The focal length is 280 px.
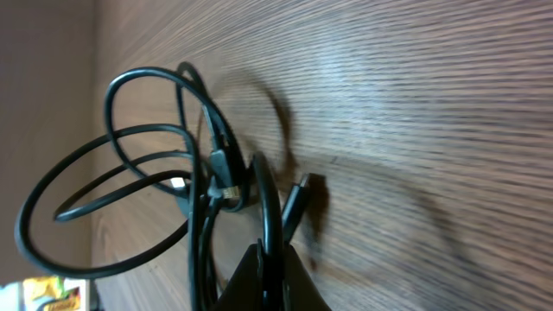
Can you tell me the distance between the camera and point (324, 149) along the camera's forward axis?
5.46 inches

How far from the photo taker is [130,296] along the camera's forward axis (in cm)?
43.9

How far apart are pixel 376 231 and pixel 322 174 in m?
0.037

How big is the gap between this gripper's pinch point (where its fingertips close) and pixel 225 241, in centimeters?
12.6

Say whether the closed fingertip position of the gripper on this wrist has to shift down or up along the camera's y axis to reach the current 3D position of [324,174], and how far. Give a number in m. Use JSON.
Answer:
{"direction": "up", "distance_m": 0.025}

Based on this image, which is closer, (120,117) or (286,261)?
(286,261)

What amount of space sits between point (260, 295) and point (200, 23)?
9.34 inches

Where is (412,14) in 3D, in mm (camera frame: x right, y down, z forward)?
(53, -53, 105)

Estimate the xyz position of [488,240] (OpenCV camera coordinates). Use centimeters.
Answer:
(6.8, 2.7, 8.8)

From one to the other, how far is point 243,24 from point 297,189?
0.401 ft

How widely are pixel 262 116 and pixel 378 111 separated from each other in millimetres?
79

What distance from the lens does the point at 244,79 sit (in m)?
0.191

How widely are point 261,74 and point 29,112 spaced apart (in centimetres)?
73.9

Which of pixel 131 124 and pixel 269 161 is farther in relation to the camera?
pixel 131 124

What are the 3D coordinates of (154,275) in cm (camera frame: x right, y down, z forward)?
(-14.9, 15.0, 34.8)

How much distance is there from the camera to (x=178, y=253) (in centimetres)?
28.5

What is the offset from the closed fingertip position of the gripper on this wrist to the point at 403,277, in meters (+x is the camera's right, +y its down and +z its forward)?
(0.051, 0.013, 0.014)

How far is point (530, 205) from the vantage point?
0.080m

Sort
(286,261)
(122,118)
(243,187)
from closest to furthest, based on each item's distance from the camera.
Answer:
(286,261) → (243,187) → (122,118)

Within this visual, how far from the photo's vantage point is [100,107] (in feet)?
2.058

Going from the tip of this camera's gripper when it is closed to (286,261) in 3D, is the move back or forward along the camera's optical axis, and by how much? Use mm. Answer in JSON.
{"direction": "back", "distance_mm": 18}

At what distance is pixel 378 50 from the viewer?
116mm

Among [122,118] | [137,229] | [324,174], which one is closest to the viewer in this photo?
[324,174]

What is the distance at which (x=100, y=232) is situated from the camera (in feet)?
2.146

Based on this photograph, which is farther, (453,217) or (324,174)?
(324,174)

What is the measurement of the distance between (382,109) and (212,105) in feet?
0.276

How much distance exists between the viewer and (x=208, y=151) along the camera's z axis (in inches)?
9.13
